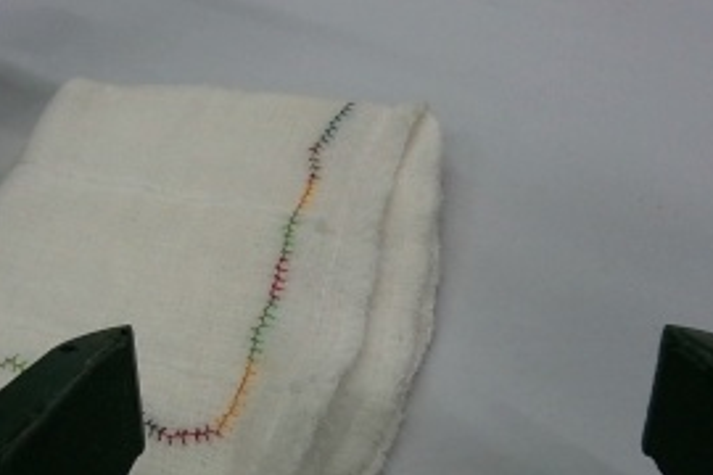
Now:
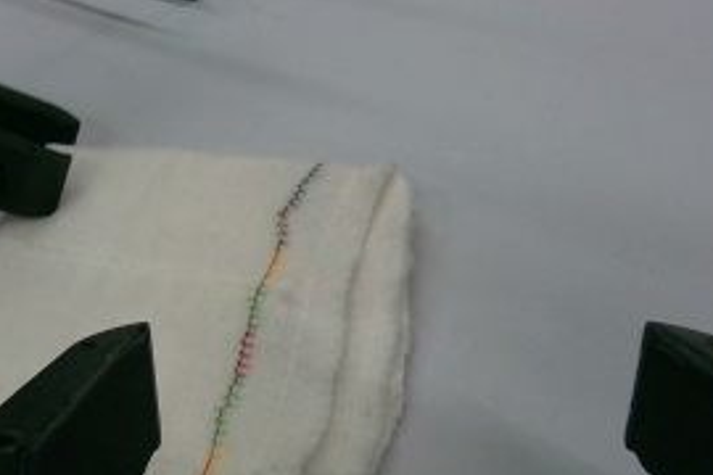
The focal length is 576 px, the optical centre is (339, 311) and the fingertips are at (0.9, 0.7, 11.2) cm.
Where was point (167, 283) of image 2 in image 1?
[202, 211]
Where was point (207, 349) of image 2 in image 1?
[242, 273]
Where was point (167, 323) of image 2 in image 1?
[202, 247]
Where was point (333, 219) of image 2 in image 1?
[365, 155]
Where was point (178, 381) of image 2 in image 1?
[214, 301]
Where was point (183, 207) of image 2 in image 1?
[215, 140]
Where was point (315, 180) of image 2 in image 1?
[347, 118]
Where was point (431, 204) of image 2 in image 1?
[458, 146]
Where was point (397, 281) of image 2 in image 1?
[428, 214]
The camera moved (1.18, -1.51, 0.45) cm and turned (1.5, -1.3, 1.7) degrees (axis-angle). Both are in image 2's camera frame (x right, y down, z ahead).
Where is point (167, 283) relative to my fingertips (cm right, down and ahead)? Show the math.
Match in image 1: (202, 211)
Lens distortion: small
With the camera's turn undone = (202, 211) rotated by (-1.5, 1.3, -1.7) degrees = (214, 231)
Disparity in y = 231 - 283 = -52 px
Pixels from centre = 231 - 311 = -80 px
Depth = (focal length * move down - pixels from centre * move ahead) / disparity = (576 * (-1.51) - (-80) * 0.45) / (-52) = (-869.76 - (-36)) / (-52) = -833.76 / (-52) = 16.0 cm
Right of the camera = (x - centre x) * depth / focal length = (167 - 339) * 16.0 / 576 = -4.8 cm
Down from the camera = (y - centre y) * depth / focal length = (283 - 311) * 16.0 / 576 = -0.8 cm
Offset = (right, down, depth) - fingertips = (-4.8, -0.8, 16.0) - (0.9, 0.7, 11.2) = (-5.7, -1.5, 4.8) cm
Would closing now pinch that exact spot? no
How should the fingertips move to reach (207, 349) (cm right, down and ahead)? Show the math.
Match in image 1: (242, 273)
Lens distortion: small
With the camera's turn undone = (242, 273) rotated by (-1.5, 1.3, -1.7) degrees = (255, 291)
Disparity in y = 291 - 349 = -58 px
Pixels from centre = 291 - 311 = -20 px
Depth = (focal length * move down - pixels from centre * move ahead) / disparity = (576 * (-1.51) - (-20) * 0.45) / (-58) = (-869.76 - (-9)) / (-58) = -860.76 / (-58) = 14.8 cm
Right of the camera = (x - centre x) * depth / focal length = (207 - 339) * 14.8 / 576 = -3.4 cm
Down from the camera = (y - centre y) * depth / focal length = (349 - 311) * 14.8 / 576 = 1.0 cm
Offset = (right, down, depth) - fingertips = (-3.4, 1.0, 14.8) - (0.9, 0.7, 11.2) = (-4.3, 0.3, 3.6) cm
Would closing now pinch that exact spot? no
